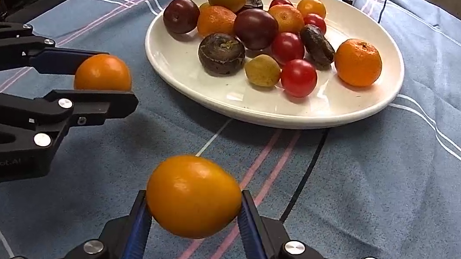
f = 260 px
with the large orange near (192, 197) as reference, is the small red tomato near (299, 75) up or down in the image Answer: up
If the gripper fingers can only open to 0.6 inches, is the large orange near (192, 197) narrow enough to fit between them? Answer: no
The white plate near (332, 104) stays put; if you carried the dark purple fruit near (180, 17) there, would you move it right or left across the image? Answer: right
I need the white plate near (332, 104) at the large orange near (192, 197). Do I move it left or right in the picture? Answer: left
